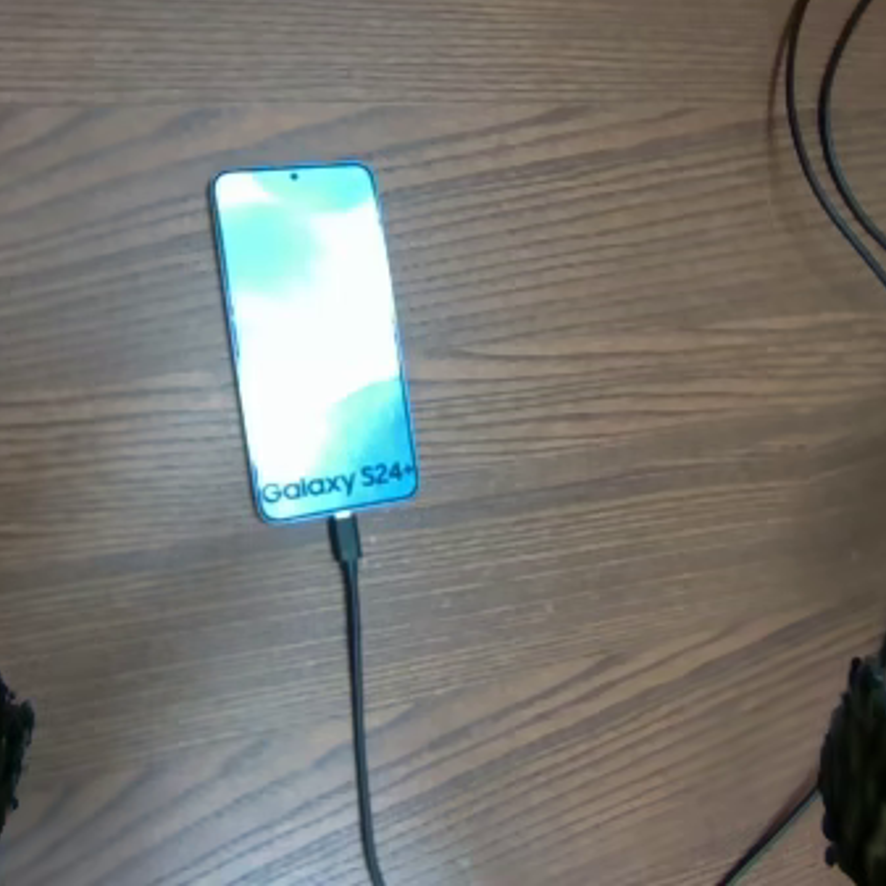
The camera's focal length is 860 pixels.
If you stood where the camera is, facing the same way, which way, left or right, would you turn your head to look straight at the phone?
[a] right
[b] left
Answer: [b] left
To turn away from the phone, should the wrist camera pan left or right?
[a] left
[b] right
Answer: [b] right
